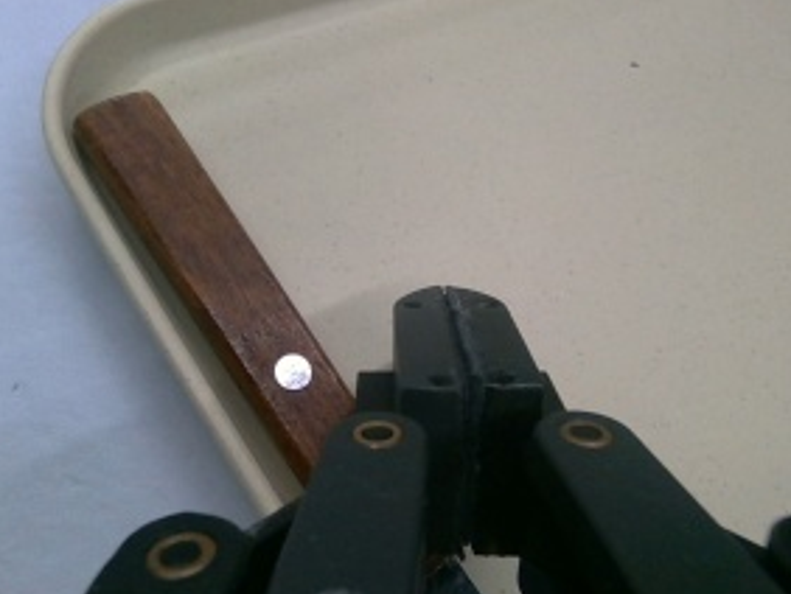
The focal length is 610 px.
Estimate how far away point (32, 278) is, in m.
0.11
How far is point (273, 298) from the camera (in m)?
0.10
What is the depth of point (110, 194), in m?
0.11
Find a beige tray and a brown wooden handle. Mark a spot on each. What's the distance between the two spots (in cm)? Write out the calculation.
Beige tray: at (697, 205), depth ~ 15.1 cm
Brown wooden handle: at (208, 259), depth ~ 10.1 cm
Difference across the image ~ 10.9 cm
Depth difference = 15.1 - 10.1 = 5.0 cm
Total distance = sqrt(difference across the image**2 + depth difference**2) = sqrt(10.9**2 + 5.0**2) = 12.0 cm
